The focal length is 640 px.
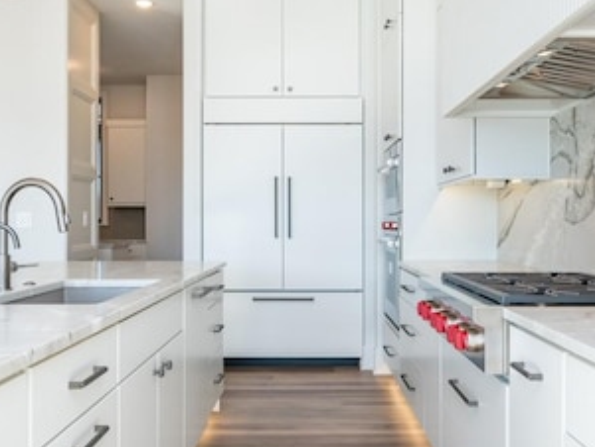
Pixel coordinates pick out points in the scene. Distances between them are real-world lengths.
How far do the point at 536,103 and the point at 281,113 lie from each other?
7.00ft

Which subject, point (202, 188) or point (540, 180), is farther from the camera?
point (202, 188)

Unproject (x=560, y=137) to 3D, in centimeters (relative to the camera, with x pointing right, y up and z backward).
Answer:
(114, 37, -276)

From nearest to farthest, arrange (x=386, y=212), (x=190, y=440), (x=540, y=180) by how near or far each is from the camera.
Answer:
(x=190, y=440)
(x=540, y=180)
(x=386, y=212)

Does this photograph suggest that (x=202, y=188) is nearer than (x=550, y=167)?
No

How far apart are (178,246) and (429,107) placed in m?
4.80

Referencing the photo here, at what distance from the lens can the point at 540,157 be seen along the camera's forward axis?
290cm

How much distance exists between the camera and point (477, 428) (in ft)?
5.88

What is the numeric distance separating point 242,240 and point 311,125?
94cm

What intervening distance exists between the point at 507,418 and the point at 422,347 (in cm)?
112

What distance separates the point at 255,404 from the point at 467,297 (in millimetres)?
2082

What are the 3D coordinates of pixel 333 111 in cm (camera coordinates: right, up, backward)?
(26, 79, -453)

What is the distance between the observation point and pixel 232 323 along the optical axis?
14.7ft

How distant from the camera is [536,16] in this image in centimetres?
166

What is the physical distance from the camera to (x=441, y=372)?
2273 mm

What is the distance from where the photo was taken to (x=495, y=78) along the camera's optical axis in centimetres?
209

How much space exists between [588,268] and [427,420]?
86 centimetres

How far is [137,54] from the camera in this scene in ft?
21.6

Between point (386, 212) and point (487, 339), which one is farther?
point (386, 212)

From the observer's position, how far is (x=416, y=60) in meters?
3.63

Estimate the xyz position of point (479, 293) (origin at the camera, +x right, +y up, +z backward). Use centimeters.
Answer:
(52, -20, -183)

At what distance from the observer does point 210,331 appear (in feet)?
9.71

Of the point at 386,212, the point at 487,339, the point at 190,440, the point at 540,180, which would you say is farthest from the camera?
the point at 386,212
